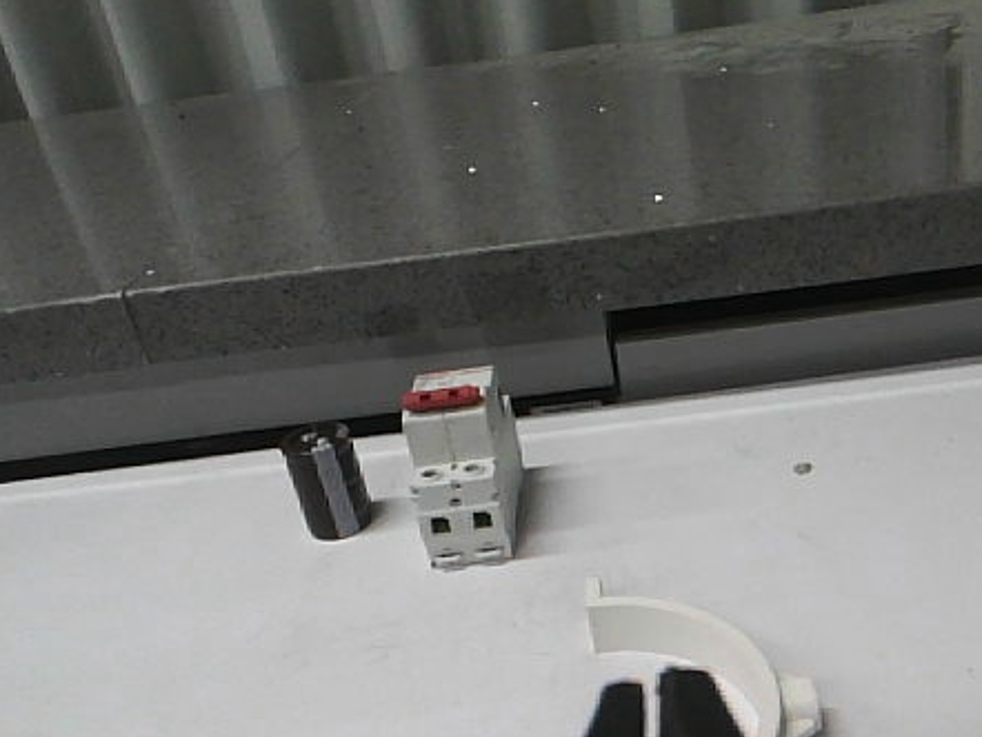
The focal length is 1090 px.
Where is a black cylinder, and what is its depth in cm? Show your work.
Pixel: (323, 460)
Opposite edges: (310, 427), (346, 535)
Size in the image = √((346 − 310)² + (535 − 427)²) = 114 px
Actual size ≈ 5.0 cm
Distance = focal length × actual size ÷ size in the image = 1090 × 5.0 ÷ 114 = 47.8 cm
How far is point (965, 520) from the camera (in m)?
0.445
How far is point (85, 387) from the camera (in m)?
0.570
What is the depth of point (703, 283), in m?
0.529
